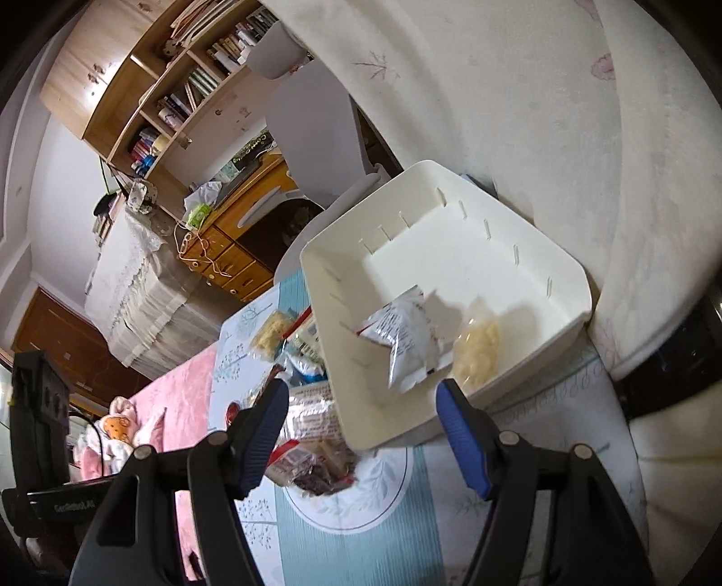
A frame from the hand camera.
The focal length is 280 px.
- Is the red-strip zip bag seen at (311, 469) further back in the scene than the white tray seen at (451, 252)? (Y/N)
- N.
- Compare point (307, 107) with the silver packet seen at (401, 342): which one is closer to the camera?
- The silver packet seen at (401, 342).
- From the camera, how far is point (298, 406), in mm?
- 305 mm.
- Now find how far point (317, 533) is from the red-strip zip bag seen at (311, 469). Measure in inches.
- 4.0 in.
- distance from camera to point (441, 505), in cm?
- 21.8 cm.
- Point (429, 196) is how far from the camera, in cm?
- 40.5 cm.
